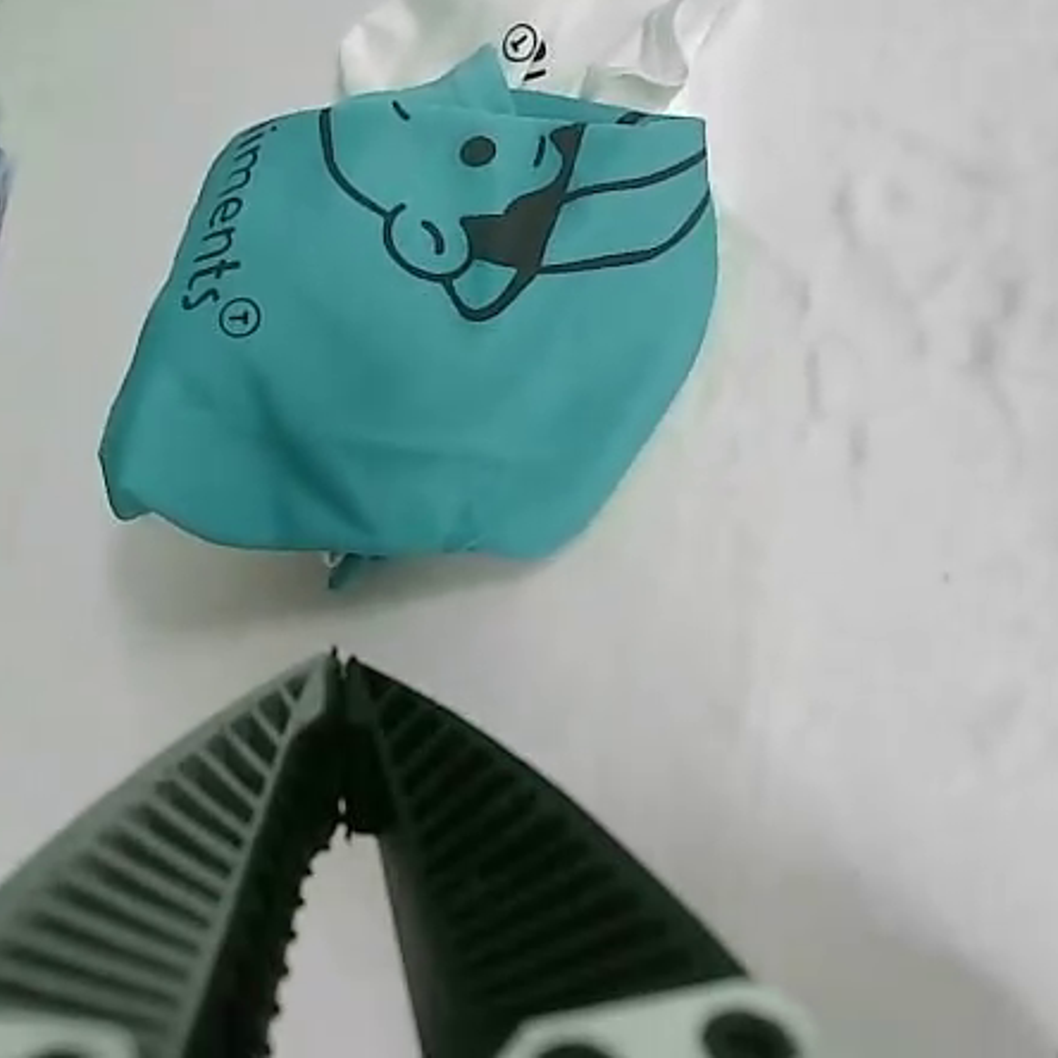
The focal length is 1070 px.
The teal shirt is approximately fifteen centimetres in width.
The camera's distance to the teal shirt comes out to twenty-nine centimetres.
